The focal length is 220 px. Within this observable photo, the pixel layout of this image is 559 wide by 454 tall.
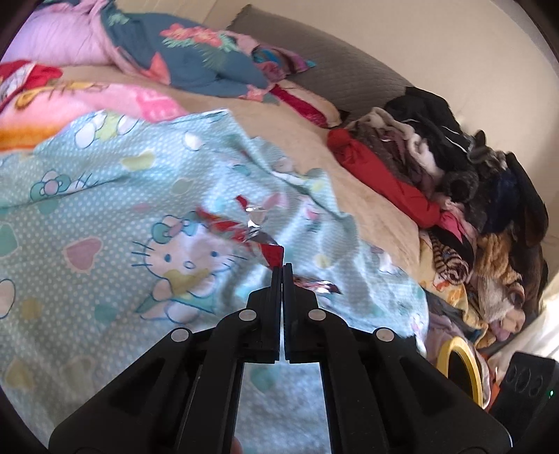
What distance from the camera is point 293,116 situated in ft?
2.80

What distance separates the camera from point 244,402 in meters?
0.11

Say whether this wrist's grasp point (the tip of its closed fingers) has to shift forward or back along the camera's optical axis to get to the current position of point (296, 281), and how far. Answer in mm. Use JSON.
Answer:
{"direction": "forward", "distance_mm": 78}

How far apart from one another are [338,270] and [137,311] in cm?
22.3

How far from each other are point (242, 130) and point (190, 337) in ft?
1.03

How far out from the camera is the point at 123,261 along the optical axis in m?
0.14

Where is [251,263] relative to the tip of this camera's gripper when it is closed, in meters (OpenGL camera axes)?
(-0.025, -0.003, -0.061)

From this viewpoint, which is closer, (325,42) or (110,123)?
(110,123)

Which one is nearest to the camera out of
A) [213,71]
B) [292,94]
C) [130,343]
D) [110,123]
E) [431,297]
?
[130,343]

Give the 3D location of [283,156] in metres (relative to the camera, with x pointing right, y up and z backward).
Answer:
(0.008, 0.133, -0.424)

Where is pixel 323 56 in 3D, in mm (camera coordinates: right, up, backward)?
(312, 1166, -1154)

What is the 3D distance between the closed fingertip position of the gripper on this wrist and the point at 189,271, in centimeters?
7.8

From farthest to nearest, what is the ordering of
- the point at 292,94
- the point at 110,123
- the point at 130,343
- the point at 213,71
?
the point at 292,94
the point at 213,71
the point at 110,123
the point at 130,343

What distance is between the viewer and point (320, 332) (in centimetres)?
7.0

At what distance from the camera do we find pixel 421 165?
2.403 ft

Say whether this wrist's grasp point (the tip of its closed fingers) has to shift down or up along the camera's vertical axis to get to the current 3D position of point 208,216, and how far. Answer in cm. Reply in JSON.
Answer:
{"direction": "up", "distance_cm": 4.0}

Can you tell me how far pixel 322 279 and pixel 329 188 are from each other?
0.587 feet

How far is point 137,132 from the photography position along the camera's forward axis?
0.616ft

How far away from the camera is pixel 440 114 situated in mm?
755

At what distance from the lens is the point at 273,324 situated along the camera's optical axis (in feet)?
0.25

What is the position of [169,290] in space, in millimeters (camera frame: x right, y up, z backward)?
(-83, -52, -142)

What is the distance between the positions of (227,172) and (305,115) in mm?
895

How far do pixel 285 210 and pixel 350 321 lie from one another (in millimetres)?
151

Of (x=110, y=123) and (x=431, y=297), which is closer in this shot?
(x=110, y=123)

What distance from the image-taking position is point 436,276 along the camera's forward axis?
2.249 feet

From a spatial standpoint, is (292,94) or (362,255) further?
(292,94)

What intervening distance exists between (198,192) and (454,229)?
3.090 ft
